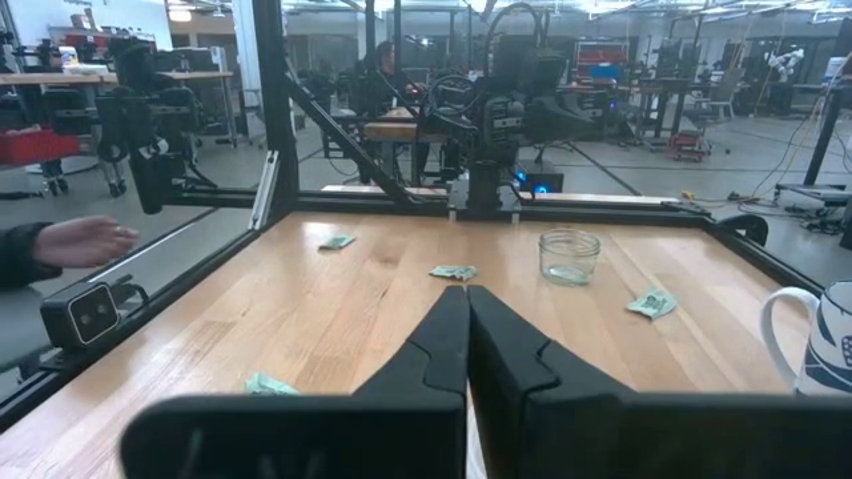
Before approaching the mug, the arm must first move twenty-five centimetres right and thirteen centimetres down.
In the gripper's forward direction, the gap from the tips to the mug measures thirteen centimetres.
